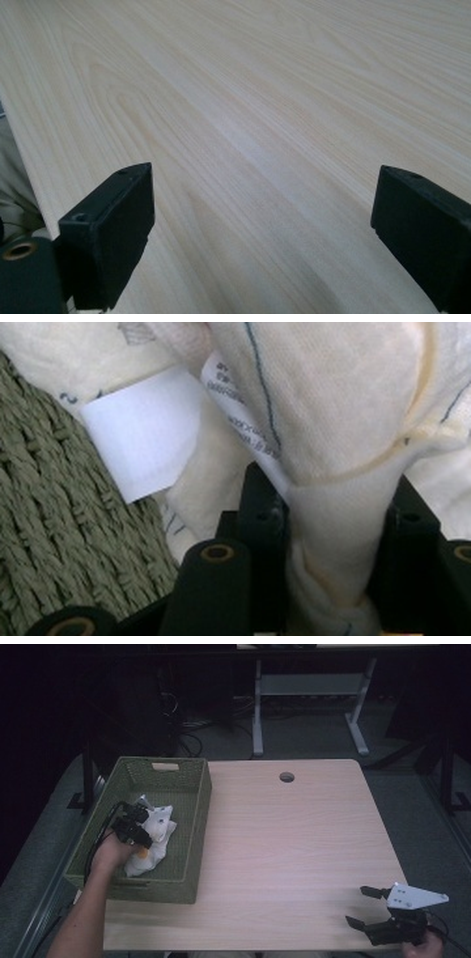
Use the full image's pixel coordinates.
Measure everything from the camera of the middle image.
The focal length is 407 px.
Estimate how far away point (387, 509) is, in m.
0.08
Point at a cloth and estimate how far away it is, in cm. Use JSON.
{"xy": [335, 427], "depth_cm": 7.2}
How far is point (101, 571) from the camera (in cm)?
13.7
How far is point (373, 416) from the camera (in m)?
0.07
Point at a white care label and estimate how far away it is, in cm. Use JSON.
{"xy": [146, 431], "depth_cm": 9.8}
